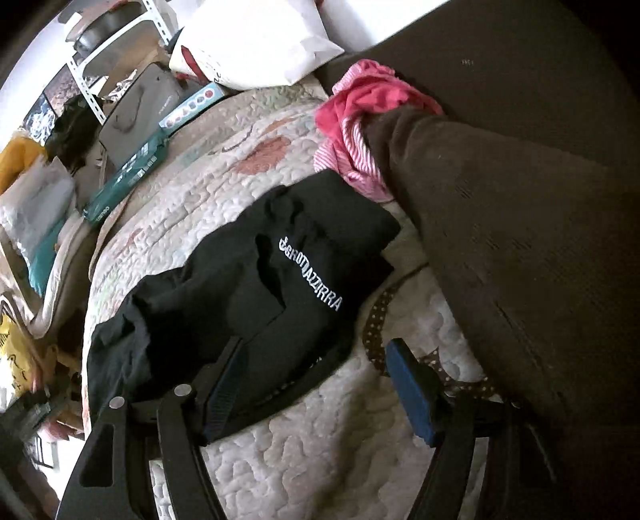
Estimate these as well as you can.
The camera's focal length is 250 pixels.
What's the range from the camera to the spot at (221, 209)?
about 0.322 metres
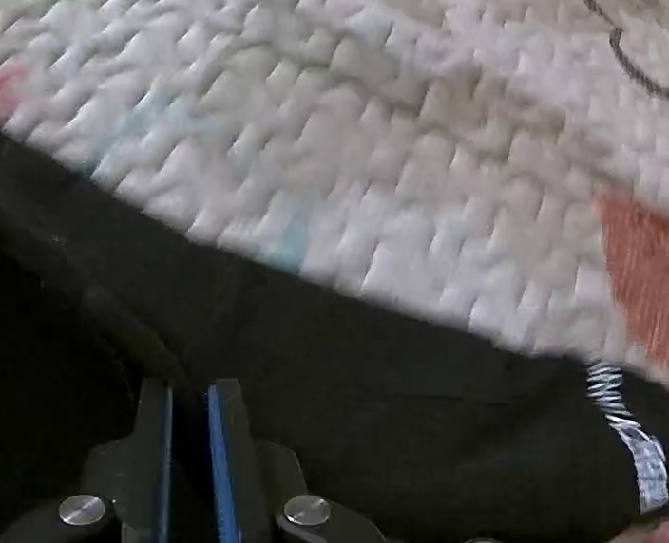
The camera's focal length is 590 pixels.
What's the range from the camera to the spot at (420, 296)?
about 0.239 metres
